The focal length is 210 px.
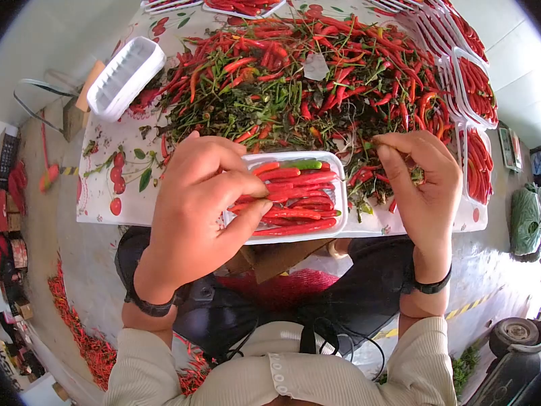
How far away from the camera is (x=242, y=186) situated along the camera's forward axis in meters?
0.148

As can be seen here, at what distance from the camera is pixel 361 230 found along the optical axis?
23.7cm

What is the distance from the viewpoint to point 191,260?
0.141 meters

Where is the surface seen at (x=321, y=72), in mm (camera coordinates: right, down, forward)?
(58, -149, 197)

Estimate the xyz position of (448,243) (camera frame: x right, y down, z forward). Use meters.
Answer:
(0.187, 0.042, 0.153)

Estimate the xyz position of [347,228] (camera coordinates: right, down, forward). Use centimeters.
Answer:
(9.2, 3.1, 23.6)

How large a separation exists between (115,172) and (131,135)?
0.190 feet

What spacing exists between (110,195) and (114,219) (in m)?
0.036

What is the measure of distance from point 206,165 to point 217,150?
1.5cm

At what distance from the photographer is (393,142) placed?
148 mm

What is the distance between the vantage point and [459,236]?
28.38 inches

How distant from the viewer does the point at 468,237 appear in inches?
28.62

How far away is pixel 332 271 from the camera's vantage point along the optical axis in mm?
722

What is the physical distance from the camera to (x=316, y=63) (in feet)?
0.654

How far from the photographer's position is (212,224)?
136 millimetres
